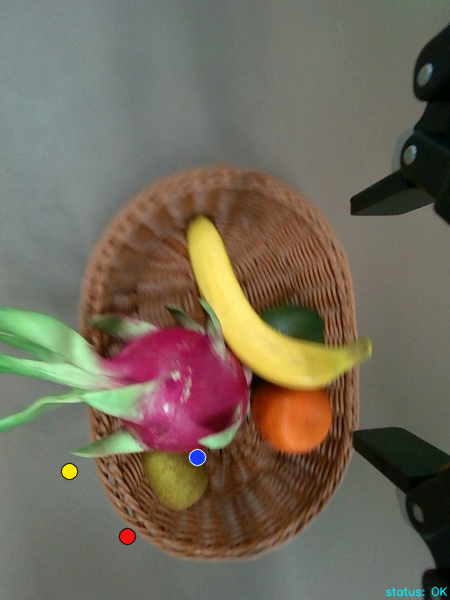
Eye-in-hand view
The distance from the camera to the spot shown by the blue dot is 31.3 cm.
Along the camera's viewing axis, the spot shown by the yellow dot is 34.2 cm out.
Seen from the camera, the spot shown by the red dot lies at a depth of 35.8 cm.
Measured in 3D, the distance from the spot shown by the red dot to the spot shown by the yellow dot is 9.0 cm.
